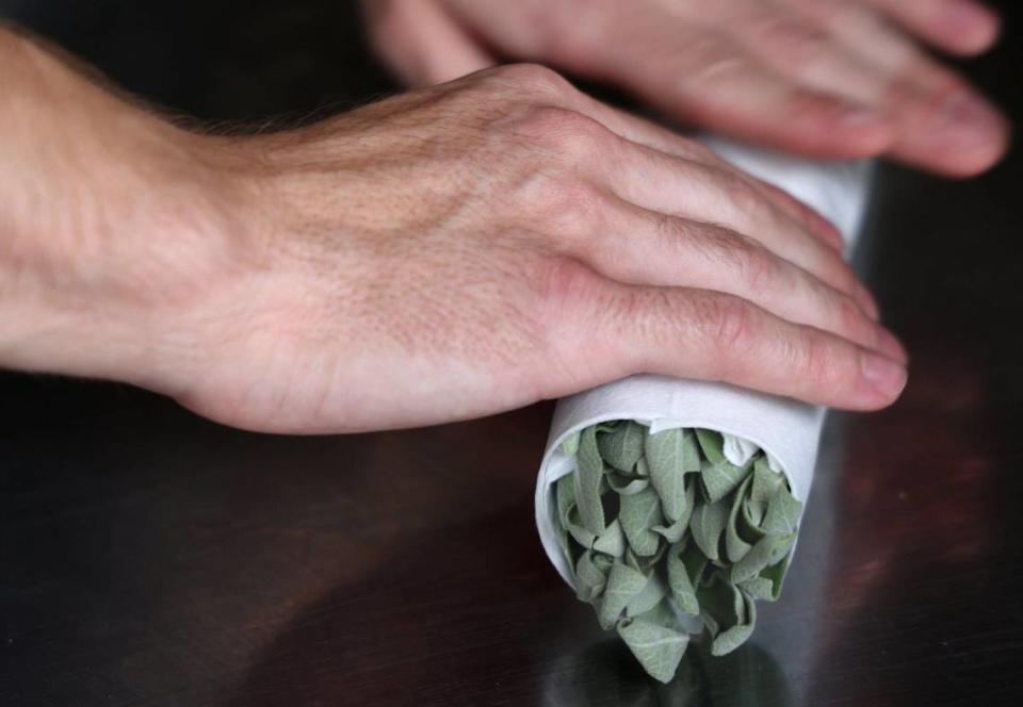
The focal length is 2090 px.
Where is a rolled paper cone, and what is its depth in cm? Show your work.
Position in the image: (702, 397)
Edge pixels: (566, 580), (860, 163)
Size in pixels = sqrt((860 - 566)^2 + (580 - 163)^2) = 510 px
True size: about 11.3 cm
Distance from the camera = focal length * true size / size in pixels = 2090 * 11.3 / 510 = 46.3 cm
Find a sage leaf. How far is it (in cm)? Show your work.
Position in the image: (589, 482)
Edge pixels: (586, 428), (595, 535)
Size in pixels = sqrt((595 - 586)^2 + (535 - 428)^2) = 107 px
True size: about 2.3 cm
Distance from the camera = focal length * true size / size in pixels = 2090 * 2.3 / 107 = 44.9 cm
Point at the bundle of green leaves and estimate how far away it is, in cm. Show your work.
Position in the image: (672, 537)
Edge pixels: (570, 437), (756, 620)
Size in pixels = sqrt((756 - 570)^2 + (620 - 437)^2) = 261 px
True size: about 5.7 cm
Distance from the camera = focal length * true size / size in pixels = 2090 * 5.7 / 261 = 45.6 cm
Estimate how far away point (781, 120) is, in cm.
54.6
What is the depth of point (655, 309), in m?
0.463
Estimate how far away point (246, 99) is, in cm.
66.3
